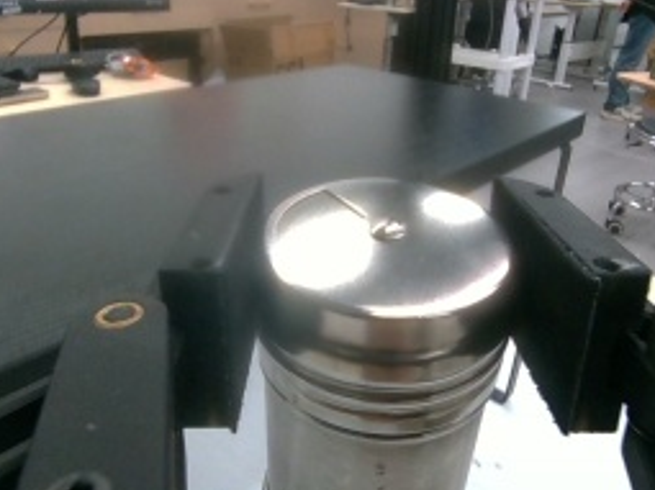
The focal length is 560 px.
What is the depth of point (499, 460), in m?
0.363
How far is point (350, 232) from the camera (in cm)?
8.1
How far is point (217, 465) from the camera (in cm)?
35.0
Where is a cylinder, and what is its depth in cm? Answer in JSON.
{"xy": [384, 342], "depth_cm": 6.6}
